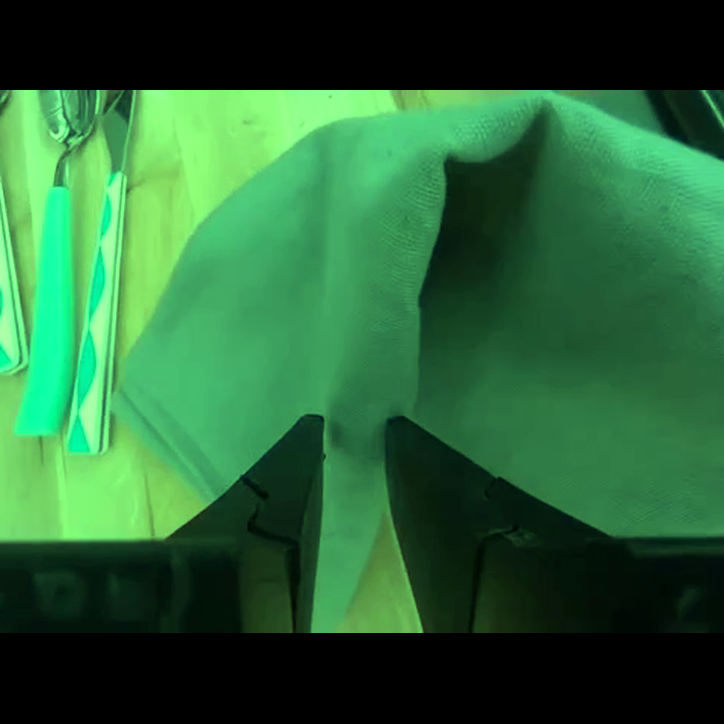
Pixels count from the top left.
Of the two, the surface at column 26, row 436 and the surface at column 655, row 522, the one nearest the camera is the surface at column 655, row 522.
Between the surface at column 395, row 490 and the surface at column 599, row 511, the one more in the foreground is the surface at column 395, row 490.
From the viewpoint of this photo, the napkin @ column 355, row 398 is 11.5 cm away.
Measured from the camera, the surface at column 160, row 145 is 20.5 cm away.
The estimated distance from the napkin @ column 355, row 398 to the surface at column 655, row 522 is 7.9 cm.
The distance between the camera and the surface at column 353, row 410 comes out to 11.6 cm.
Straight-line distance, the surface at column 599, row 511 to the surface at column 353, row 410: 6.8 cm.
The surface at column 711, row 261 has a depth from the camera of 10.5 cm.
